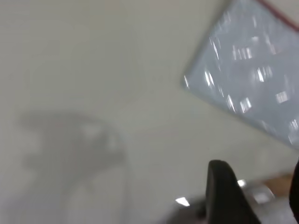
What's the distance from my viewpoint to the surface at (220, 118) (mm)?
approx. 530 millimetres

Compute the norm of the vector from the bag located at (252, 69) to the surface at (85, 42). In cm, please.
approx. 31.1 centimetres

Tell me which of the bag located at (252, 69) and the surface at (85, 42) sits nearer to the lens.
the surface at (85, 42)

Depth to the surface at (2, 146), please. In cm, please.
approx. 43.6 centimetres

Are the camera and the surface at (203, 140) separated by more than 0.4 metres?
yep

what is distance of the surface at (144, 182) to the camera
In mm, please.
approx. 491 millimetres

